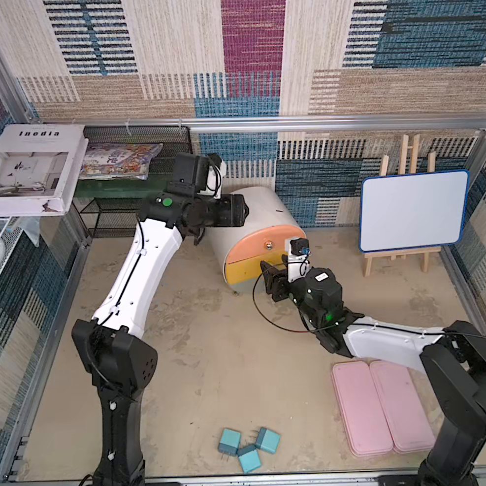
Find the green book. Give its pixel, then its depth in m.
(168, 187), 0.649 m
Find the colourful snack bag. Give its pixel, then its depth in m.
(101, 160), 0.857 m
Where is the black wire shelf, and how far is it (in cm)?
(96, 216), 116.8 cm
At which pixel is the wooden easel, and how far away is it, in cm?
(414, 140), 97.1 cm
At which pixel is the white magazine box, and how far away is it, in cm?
(38, 165), 77.5 cm
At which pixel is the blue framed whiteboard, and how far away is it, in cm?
(423, 208), 102.4 cm
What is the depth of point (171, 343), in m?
0.984
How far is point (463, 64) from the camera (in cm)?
87.2
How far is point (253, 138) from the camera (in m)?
1.016
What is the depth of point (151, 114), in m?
0.950
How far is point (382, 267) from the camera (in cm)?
113.1
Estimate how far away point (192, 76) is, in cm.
87.7
